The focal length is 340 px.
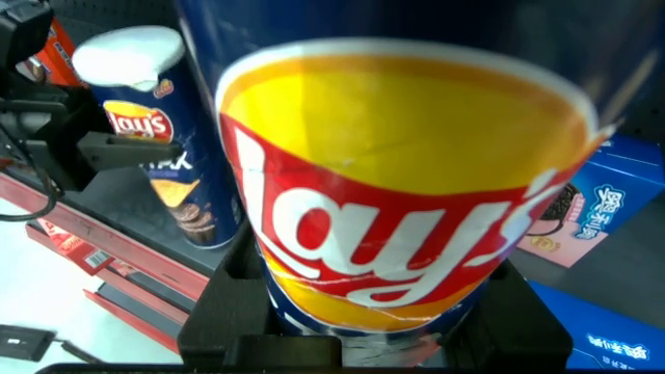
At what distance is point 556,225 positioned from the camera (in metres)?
0.32

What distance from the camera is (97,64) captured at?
0.21 metres

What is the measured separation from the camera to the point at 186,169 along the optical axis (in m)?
0.28
